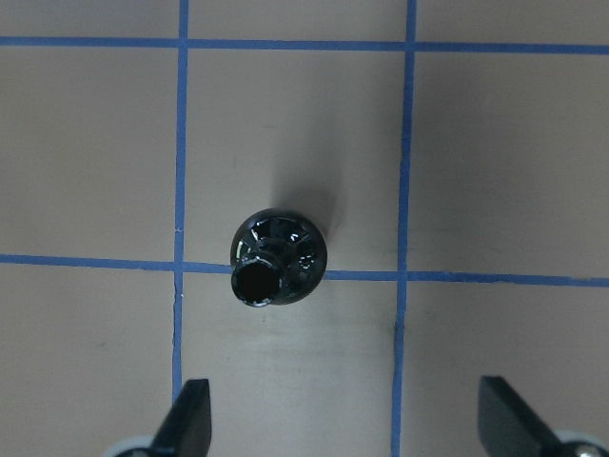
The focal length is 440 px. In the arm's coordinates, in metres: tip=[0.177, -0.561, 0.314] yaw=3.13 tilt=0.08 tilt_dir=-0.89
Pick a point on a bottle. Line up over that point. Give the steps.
Bottle: at (276, 237)
Where the gripper would land: (334, 271)
Error right in the image ≈ -0.042 m
Error up in the image ≈ 0.047 m
Image right, in the arm's axes = (cos(yaw), sin(yaw)) = (cos(3.13), sin(3.13)) = (-1.000, 0.012)
Image up, in the arm's axes = (-sin(yaw), cos(yaw)) = (-0.012, -1.000)
Move = error right × image right + error up × image up = -0.042 × (-1.000, 0.012) + 0.047 × (-0.012, -1.000) = (0.041, -0.048) m
Target = tip + move = (0.177, -0.561) + (0.041, -0.048) = (0.218, -0.609) m
Length of the move = √(0.041² + (-0.048)²) = 0.063 m
Lined up before moving (within 0.02 m)? 0.063 ≥ 0.02, so no
